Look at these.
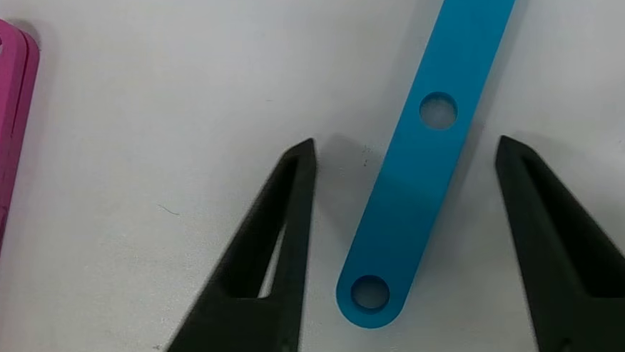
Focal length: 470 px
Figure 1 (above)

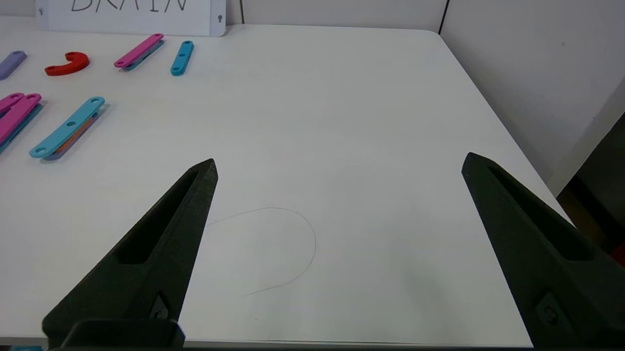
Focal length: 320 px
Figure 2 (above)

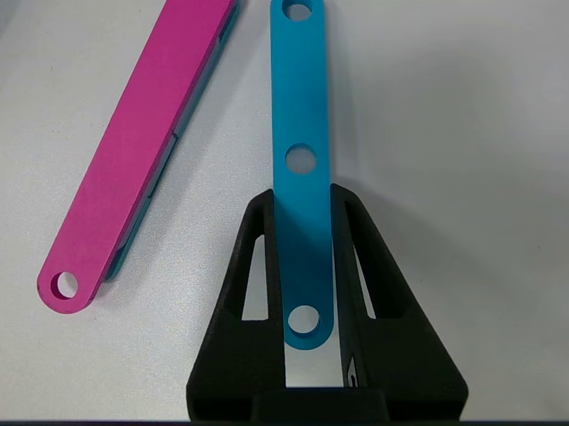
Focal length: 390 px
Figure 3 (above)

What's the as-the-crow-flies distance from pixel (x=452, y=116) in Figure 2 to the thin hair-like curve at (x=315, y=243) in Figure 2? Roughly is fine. 0.27 m
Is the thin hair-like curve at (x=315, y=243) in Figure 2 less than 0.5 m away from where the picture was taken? Yes
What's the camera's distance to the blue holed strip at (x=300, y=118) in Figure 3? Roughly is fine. 0.13 m
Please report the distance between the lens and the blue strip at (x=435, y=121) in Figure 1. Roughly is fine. 0.12 m
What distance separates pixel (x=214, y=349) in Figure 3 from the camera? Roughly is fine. 0.08 m
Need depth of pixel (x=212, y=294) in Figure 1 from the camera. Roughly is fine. 0.09 m
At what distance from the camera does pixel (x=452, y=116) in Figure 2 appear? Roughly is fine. 0.41 m
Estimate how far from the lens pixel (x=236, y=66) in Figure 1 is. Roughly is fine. 0.14 m
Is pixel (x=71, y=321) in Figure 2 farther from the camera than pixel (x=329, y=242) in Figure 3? No
